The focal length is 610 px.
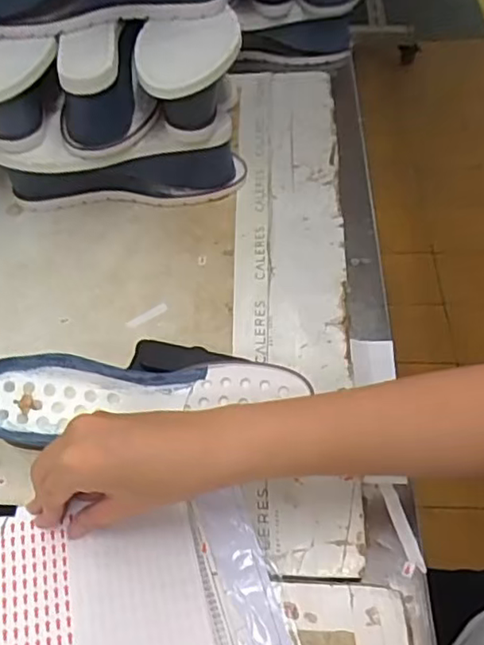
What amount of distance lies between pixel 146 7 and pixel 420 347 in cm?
117.5

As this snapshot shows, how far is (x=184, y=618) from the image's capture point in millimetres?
363

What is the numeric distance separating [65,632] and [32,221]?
0.436 meters

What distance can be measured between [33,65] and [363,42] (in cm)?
208.7

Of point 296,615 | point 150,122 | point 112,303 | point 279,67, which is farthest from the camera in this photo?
point 279,67

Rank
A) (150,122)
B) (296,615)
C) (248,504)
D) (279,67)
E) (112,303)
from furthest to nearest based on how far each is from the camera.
(279,67) > (150,122) > (112,303) > (248,504) > (296,615)

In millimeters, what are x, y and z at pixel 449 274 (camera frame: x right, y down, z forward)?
(554, -111, 1737)

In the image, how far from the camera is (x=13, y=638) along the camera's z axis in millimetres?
352

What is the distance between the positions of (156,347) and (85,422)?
164 mm

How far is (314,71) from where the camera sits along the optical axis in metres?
0.859

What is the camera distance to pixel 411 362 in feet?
5.198

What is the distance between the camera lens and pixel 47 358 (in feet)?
1.421

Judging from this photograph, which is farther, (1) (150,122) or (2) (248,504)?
(1) (150,122)

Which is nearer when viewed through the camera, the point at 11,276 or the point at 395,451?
the point at 395,451

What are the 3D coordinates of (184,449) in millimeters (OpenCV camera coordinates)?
(-35, 78, 360)

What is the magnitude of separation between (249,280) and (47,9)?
0.298 meters

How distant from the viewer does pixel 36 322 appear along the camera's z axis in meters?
0.553

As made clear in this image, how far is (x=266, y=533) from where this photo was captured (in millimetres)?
416

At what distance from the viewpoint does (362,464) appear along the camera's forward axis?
38.3cm

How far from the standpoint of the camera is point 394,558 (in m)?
0.422

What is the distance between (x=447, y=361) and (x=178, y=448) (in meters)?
1.383

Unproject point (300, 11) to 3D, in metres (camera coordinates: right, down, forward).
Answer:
(0.067, -0.362, 0.837)
